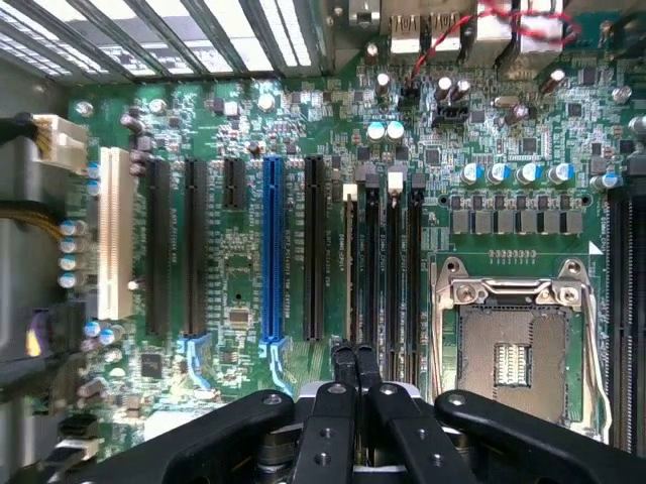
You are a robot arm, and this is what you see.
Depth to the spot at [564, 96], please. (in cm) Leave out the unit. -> 18.9
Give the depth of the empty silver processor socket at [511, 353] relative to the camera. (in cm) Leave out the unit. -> 18.9
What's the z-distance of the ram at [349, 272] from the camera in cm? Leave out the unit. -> 19.3
